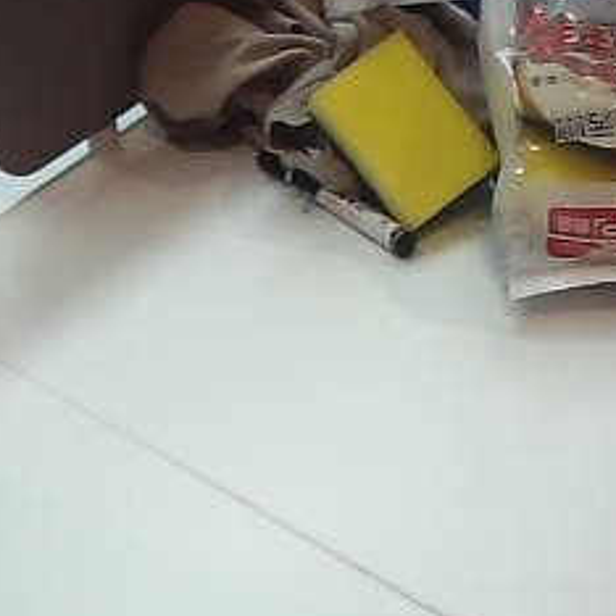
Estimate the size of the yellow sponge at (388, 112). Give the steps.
True span ~ 10.3 cm
Edges: (350, 64), (454, 196)
Span in the image = sqrt((454 - 350)**2 + (196 - 64)**2) = 168 px
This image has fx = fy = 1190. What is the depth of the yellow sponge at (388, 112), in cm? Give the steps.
Distance = focal length * true span / span in the image = 1190 * 10.3 / 168 = 73.0 cm
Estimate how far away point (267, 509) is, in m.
0.613
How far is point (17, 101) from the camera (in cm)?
76.8
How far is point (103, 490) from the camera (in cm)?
63.4
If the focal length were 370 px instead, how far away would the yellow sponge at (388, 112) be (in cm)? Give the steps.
Distance = focal length * true span / span in the image = 370 * 10.3 / 168 = 22.7 cm
